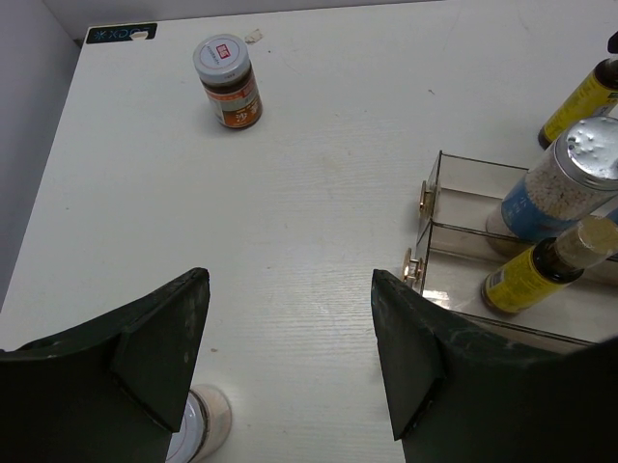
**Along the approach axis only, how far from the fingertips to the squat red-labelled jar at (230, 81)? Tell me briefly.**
Something like 312 millimeters.

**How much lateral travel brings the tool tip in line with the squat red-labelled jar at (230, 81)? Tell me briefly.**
Looks like 75 millimeters to the left.

